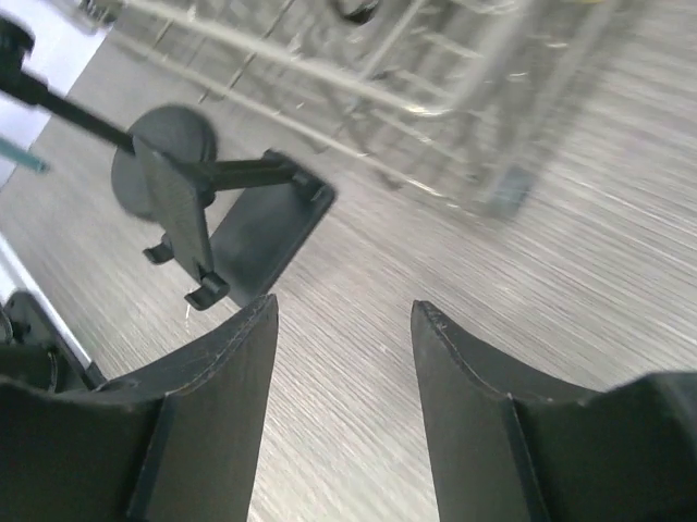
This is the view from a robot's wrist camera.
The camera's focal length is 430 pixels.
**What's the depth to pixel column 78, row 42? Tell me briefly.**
Approximately 489 mm.

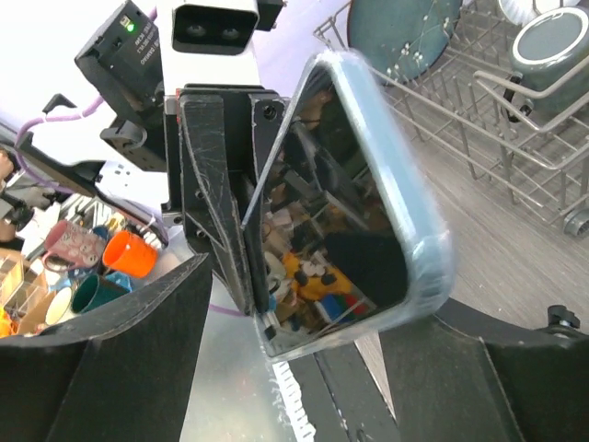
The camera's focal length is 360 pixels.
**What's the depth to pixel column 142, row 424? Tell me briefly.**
Approximately 83 mm.

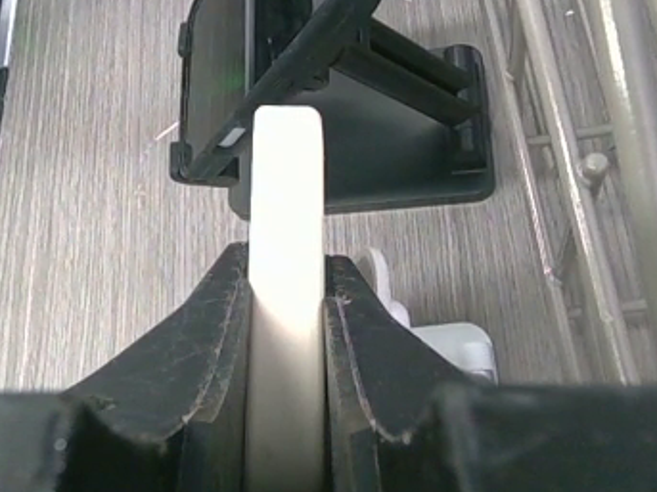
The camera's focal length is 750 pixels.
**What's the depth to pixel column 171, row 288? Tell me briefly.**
Approximately 330 mm.

